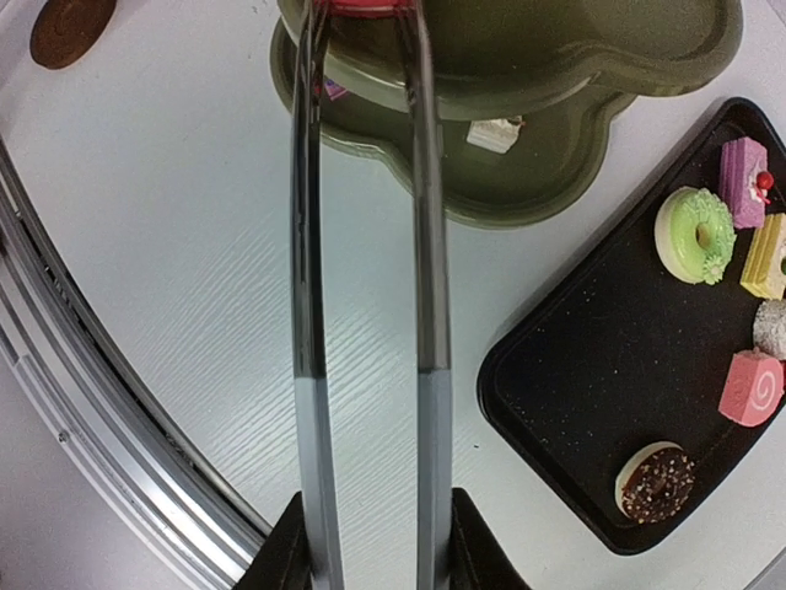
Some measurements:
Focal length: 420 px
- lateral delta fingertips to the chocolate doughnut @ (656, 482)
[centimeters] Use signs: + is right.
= 20.6
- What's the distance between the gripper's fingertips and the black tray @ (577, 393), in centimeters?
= 23.4
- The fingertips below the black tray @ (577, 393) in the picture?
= yes
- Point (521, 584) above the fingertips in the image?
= no
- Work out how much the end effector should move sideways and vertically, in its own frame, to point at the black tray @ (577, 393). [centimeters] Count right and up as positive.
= [14.3, -9.9]
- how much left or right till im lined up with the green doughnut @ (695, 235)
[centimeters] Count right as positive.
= 22.8
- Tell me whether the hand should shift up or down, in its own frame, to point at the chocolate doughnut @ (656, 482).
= down
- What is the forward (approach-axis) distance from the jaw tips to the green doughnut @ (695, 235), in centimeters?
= 17.7
